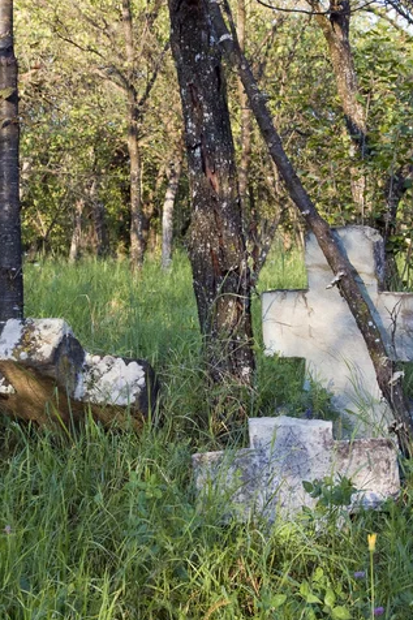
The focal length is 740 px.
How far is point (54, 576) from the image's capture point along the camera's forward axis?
2548 millimetres

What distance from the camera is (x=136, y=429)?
3364 mm

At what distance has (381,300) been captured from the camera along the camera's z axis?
147 inches

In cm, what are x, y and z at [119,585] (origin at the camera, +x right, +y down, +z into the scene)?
(-30, 95, 256)

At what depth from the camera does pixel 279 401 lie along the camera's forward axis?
3928 mm

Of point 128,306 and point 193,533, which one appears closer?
point 193,533

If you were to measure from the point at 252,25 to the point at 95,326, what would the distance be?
9149mm

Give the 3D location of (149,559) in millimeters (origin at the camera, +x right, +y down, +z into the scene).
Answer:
(-206, 896, 2652)

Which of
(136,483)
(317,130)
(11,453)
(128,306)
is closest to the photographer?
(136,483)

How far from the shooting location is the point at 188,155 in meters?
3.82

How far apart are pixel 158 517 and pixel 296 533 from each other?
0.53m

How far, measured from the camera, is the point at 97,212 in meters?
20.8

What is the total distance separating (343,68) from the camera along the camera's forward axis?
21.3 feet

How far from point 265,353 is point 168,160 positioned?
9946mm

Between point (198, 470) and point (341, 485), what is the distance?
2.11ft

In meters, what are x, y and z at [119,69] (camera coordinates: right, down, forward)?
(-1.21, -3.34, 10.24)

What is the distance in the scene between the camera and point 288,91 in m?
9.35

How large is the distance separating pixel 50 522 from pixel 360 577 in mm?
1164

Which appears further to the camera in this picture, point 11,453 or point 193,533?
point 11,453

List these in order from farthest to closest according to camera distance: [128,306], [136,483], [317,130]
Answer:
[317,130]
[128,306]
[136,483]

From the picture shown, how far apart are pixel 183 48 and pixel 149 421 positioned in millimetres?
1904

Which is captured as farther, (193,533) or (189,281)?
(189,281)

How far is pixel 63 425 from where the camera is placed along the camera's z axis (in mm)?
3291
